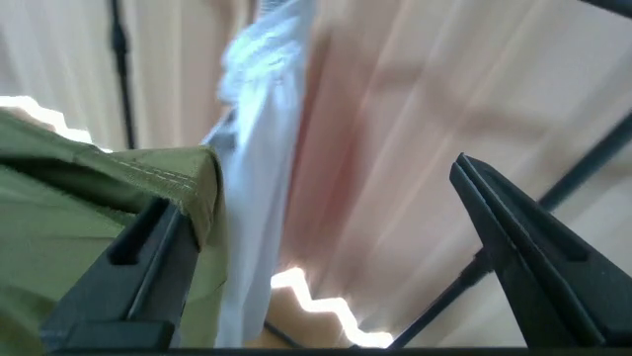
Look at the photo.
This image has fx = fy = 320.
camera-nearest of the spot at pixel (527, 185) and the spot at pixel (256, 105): the spot at pixel (256, 105)
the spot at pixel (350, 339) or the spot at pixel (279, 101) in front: the spot at pixel (279, 101)
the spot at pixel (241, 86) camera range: 36.0 centimeters
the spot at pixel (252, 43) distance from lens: 34.5 centimeters
